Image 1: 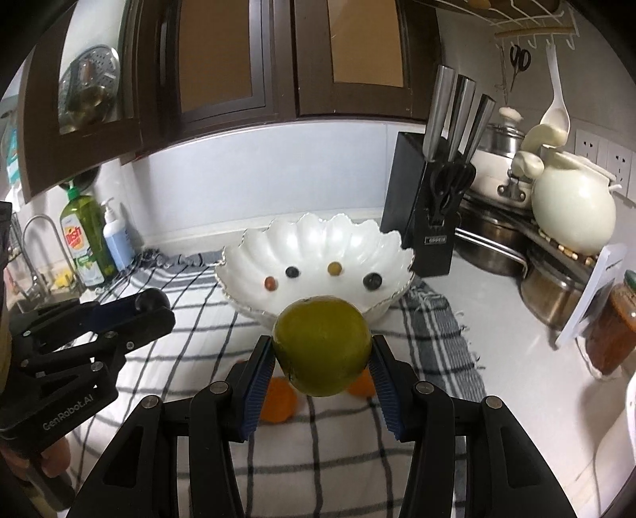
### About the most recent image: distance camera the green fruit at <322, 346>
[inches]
3.9 inches.

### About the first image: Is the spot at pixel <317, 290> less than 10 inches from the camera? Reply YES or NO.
NO.

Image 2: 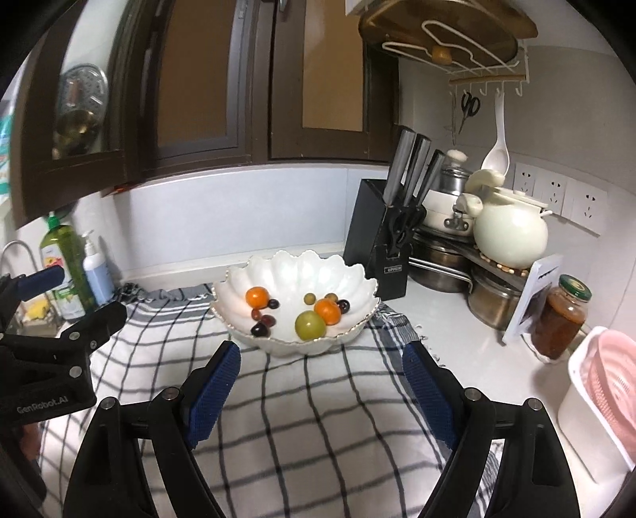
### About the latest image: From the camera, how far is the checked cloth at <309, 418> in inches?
10.2 inches.

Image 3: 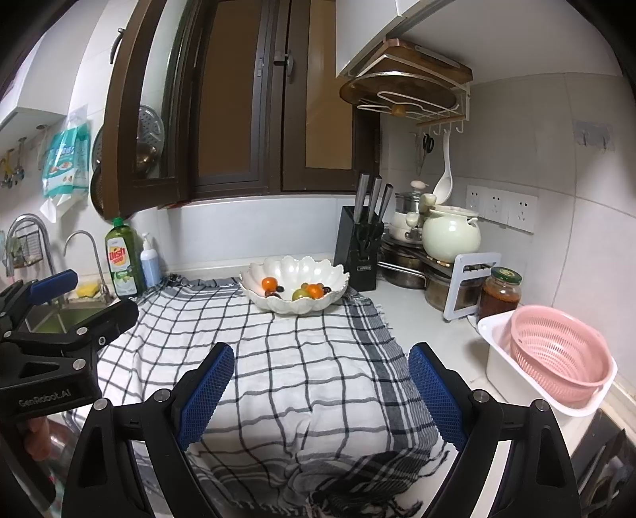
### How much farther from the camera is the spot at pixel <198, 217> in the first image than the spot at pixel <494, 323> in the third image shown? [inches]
4.7 inches.

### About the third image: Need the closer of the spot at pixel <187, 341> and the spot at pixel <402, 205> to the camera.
The spot at pixel <187, 341>.

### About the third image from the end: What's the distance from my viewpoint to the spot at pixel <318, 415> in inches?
8.4 inches.

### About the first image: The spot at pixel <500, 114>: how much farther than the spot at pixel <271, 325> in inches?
1.6 inches.

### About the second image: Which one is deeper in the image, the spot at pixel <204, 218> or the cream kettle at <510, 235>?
The spot at pixel <204, 218>.

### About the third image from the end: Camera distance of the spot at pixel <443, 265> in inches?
15.2 inches.

